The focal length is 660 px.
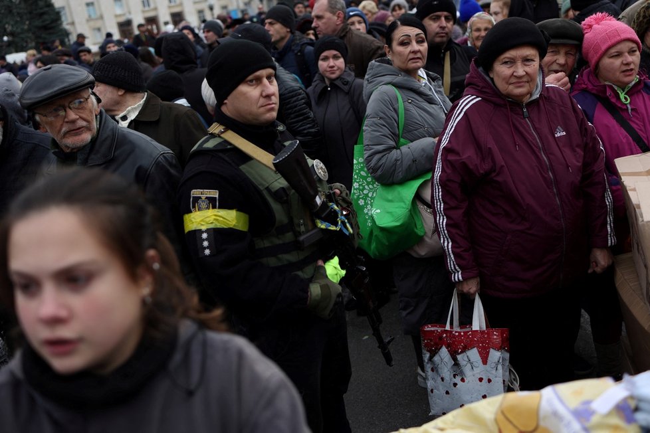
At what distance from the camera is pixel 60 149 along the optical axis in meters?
3.15

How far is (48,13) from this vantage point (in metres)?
34.8

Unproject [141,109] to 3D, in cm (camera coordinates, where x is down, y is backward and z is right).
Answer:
(-67, -412, -115)

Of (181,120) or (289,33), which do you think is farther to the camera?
(289,33)

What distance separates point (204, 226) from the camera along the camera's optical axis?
2.48 meters

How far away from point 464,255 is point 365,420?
1219 millimetres

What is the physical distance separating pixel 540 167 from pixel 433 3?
8.18ft

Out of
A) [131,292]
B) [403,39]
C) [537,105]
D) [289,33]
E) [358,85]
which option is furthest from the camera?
[289,33]

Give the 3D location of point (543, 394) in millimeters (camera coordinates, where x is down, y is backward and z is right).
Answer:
(422, -1552, 518)

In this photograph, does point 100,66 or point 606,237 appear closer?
point 606,237

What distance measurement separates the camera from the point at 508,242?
10.2 feet

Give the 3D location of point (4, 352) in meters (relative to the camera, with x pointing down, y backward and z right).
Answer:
(0.66, -3.20, -1.56)

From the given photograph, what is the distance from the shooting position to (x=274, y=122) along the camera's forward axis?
2.86 meters

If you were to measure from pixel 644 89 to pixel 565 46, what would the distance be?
568 millimetres

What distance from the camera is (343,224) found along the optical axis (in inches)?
113

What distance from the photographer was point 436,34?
5023 mm

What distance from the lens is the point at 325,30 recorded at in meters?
6.30

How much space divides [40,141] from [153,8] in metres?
71.7

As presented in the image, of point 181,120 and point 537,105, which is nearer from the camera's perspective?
point 537,105

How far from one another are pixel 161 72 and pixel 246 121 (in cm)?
320

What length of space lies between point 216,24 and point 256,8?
52967 mm

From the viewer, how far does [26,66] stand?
1636 centimetres

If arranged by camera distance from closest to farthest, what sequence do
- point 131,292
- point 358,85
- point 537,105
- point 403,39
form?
point 131,292 → point 537,105 → point 403,39 → point 358,85
